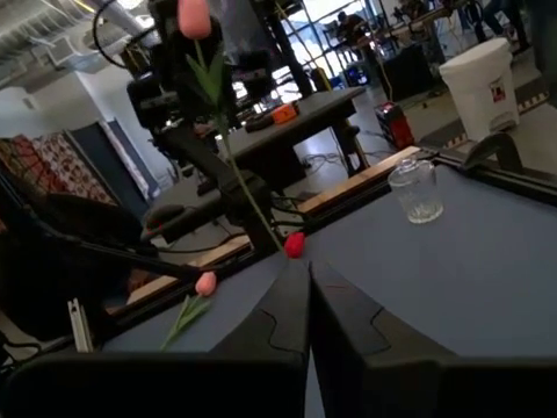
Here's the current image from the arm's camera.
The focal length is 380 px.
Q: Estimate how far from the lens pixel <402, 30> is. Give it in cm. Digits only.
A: 449.2
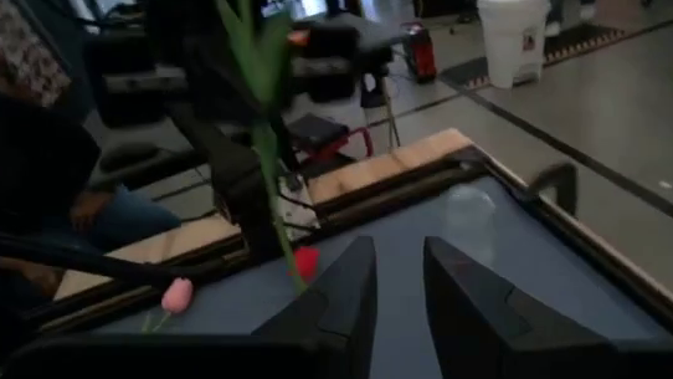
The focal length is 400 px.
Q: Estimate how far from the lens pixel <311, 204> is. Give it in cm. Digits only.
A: 65.8
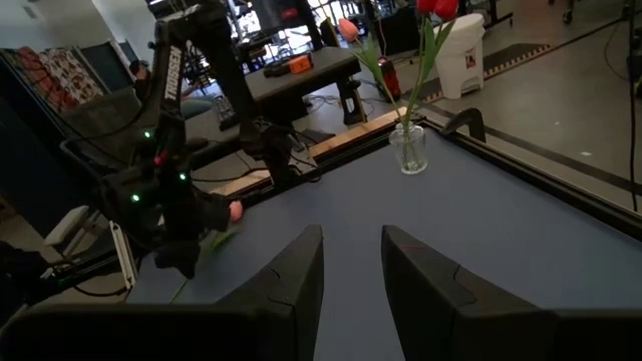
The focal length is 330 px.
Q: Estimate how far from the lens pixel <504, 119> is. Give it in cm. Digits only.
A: 240.4
